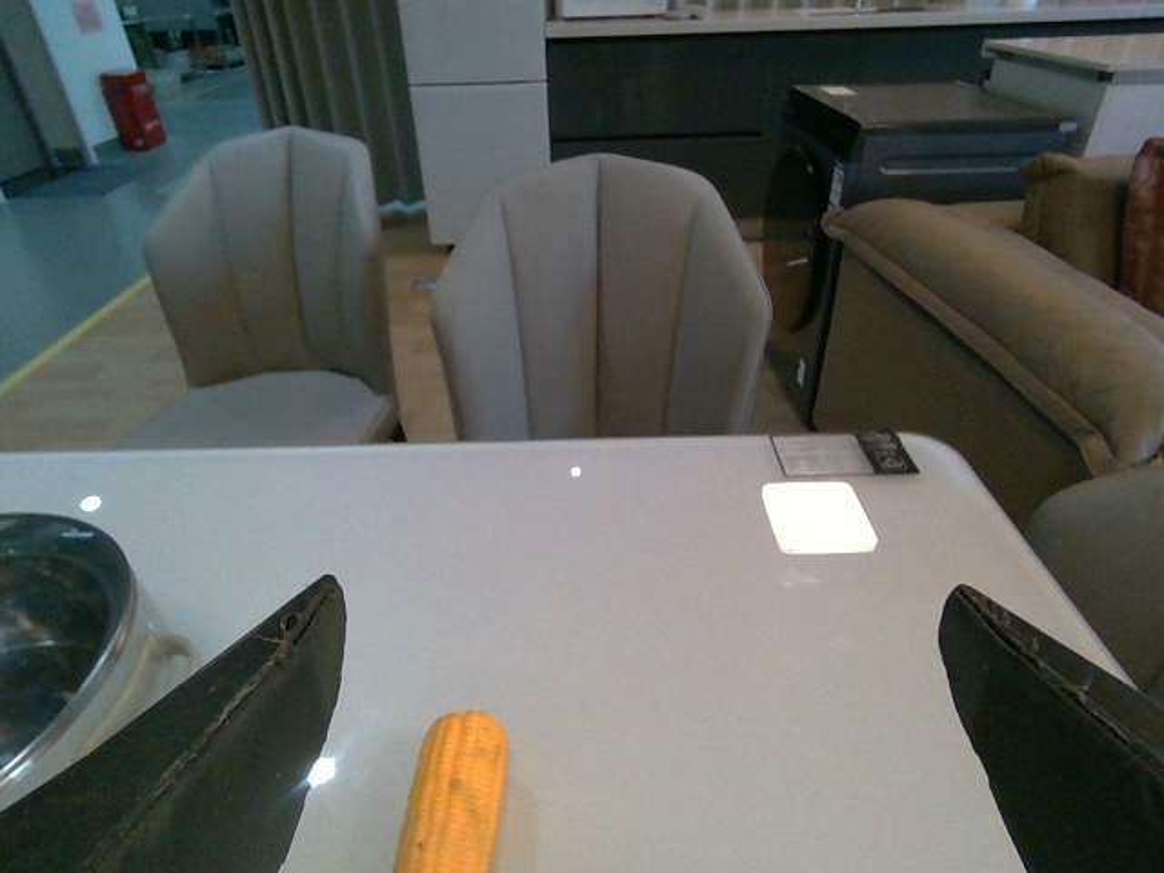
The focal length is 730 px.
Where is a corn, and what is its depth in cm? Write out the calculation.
Location: (455, 792)
Endpoints: (411, 787), (503, 803)
Size in the image = √((503 - 411)² + (803 - 787)²) = 93 px
True size ≈ 5.0 cm
Depth = focal length · true size / size in the image = 730 · 5.0 / 93 = 39.2 cm
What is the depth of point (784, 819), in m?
0.43
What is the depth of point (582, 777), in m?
0.45
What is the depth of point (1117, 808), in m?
0.07
